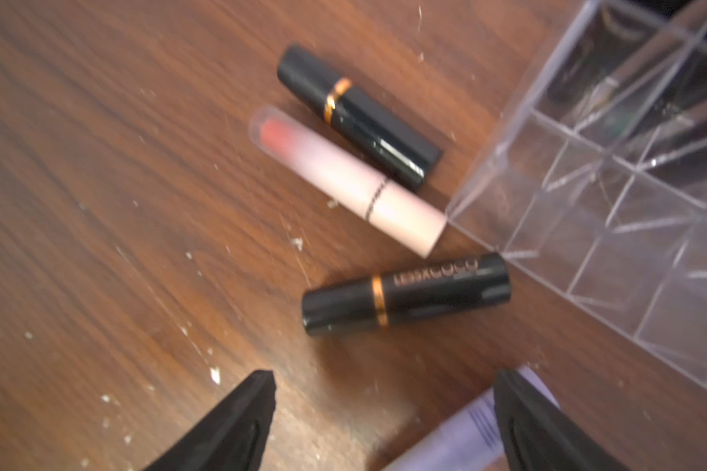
* **L/R of the lilac tube located at (450, 439) w.r.t. gripper:** right
